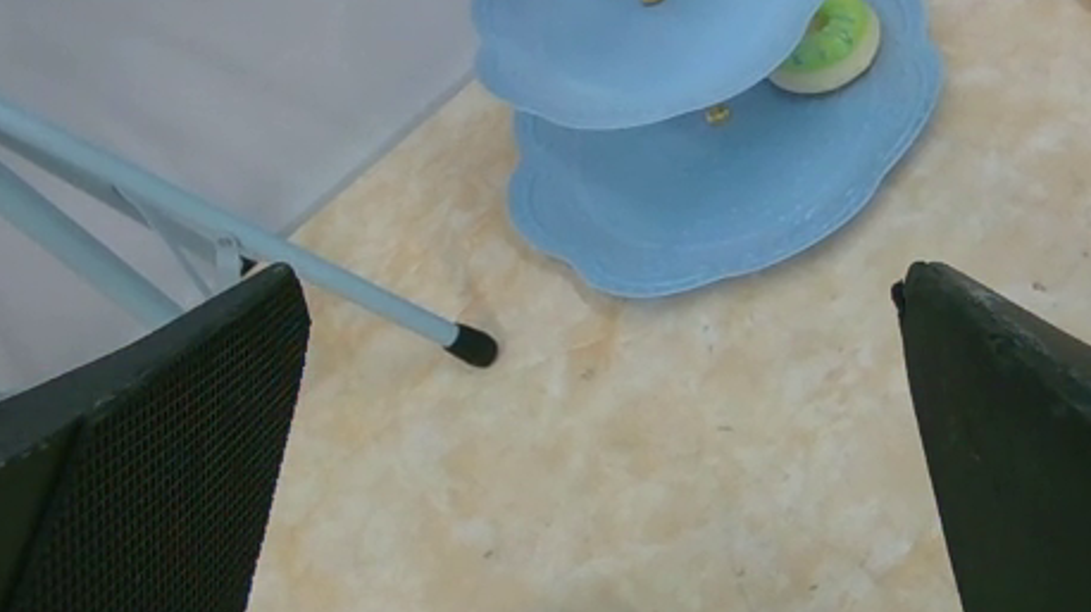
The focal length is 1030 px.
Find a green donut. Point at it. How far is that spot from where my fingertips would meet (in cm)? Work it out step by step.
Where the fingertips would meet: pixel (603, 289), depth ≈ 14.9 cm
Green donut: pixel (827, 60), depth ≈ 56.5 cm
Forward = object depth - fingertip depth = 56.5 - 14.9 = 41.6 cm
Right of the fingertips ≈ 12.3 cm
Down from the fingertips ≈ -7.1 cm
Total distance = √(forward² + right² + down²) = √(41.6² + 12.3² + (-7.1)²) = 44.0 cm
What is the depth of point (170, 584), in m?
0.102
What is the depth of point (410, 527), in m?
0.525
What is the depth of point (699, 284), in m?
0.525
